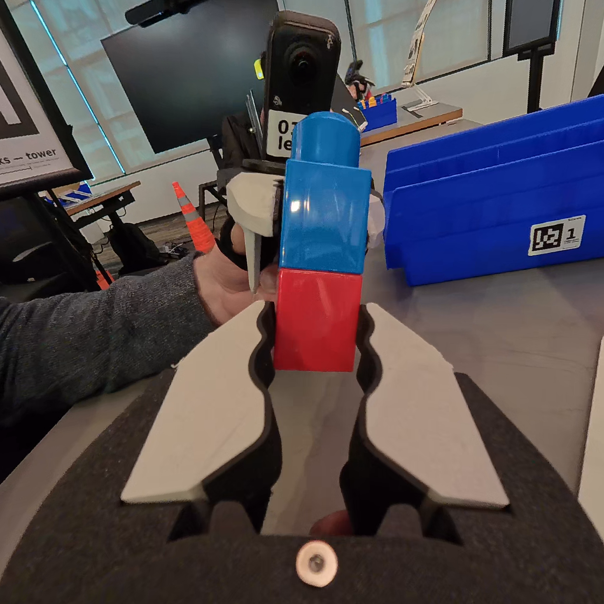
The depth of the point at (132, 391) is 0.314 m.
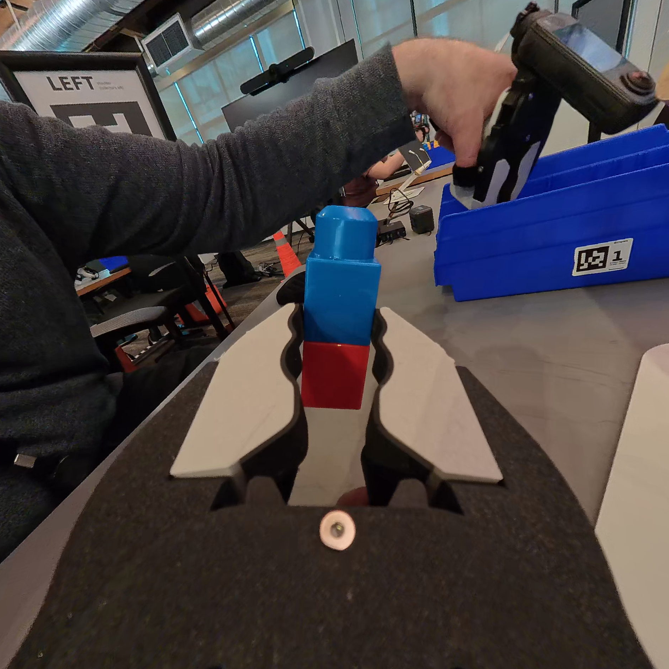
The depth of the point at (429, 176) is 1.581 m.
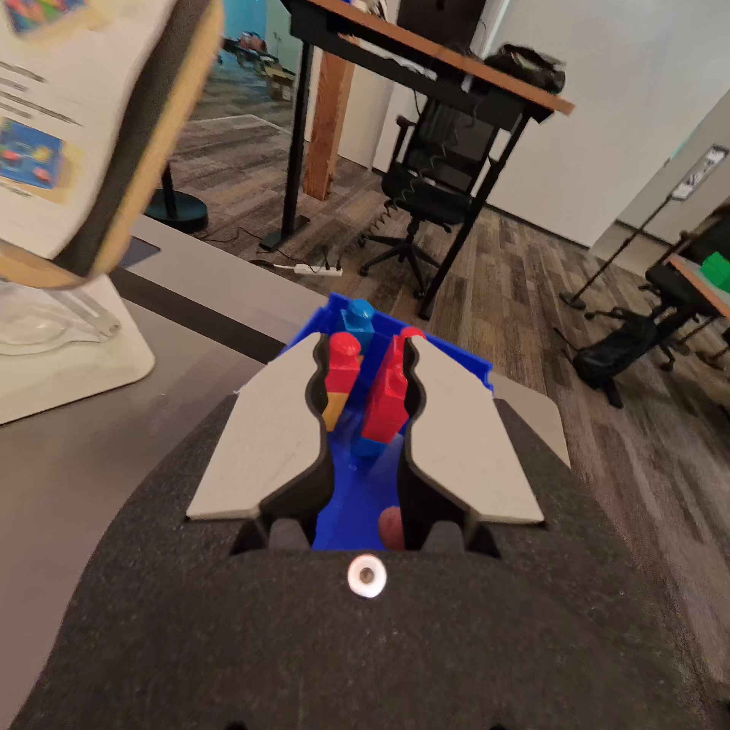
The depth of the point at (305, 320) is 0.476 m.
